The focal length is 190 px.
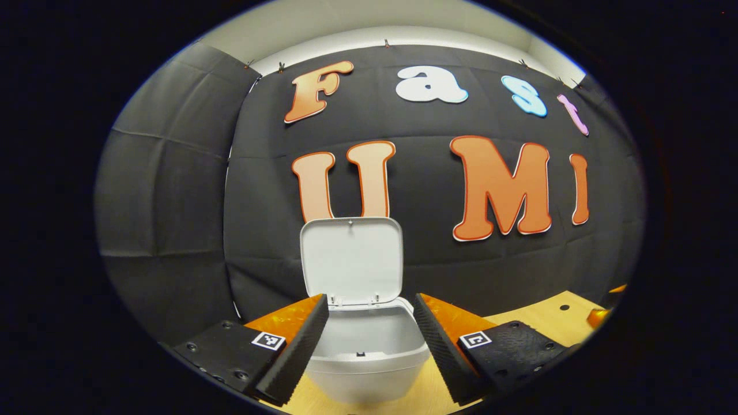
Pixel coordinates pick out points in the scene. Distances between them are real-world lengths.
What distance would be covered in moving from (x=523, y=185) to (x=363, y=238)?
1.693ft

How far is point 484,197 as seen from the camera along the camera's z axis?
457 millimetres

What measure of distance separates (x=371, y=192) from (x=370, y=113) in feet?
1.014

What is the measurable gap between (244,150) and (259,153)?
0.260 feet

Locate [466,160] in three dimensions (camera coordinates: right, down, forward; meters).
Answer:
(0.284, -0.163, 0.461)

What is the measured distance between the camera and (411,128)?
501mm

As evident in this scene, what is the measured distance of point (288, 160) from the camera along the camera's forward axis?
1.999ft

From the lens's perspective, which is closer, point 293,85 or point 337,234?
point 337,234

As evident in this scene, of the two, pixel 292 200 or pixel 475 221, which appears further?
pixel 292 200

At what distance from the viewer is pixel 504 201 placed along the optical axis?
0.440 m

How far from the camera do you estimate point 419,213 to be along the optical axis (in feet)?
1.659

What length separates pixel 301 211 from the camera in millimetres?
612

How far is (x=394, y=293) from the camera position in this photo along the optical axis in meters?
0.375

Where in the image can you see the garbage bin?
(369, 351)

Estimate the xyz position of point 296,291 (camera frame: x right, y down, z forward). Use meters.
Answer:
(-0.271, 0.346, 0.594)

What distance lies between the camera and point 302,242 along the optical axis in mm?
352

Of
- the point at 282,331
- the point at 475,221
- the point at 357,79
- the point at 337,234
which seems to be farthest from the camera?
the point at 357,79

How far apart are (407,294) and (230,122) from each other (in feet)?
3.462
